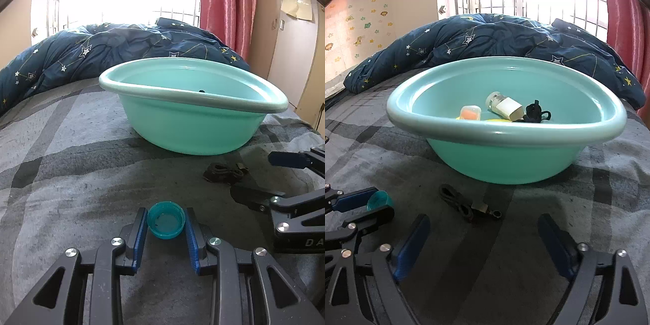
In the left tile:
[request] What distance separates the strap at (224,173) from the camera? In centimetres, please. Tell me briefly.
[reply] The depth of the strap at (224,173) is 15.1cm.
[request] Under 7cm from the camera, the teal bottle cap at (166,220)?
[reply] no
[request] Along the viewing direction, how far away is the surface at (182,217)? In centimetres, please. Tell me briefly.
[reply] The z-distance from the camera to the surface at (182,217) is 11.4cm.
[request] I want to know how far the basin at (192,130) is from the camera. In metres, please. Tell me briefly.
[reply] The estimated depth of the basin at (192,130) from the camera is 0.148m.
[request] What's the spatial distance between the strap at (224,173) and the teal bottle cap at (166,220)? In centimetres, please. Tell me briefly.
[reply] The 3D distance between the strap at (224,173) and the teal bottle cap at (166,220) comes to 7.9cm.
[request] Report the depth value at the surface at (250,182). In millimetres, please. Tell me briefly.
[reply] The camera sees the surface at (250,182) at a depth of 162mm.
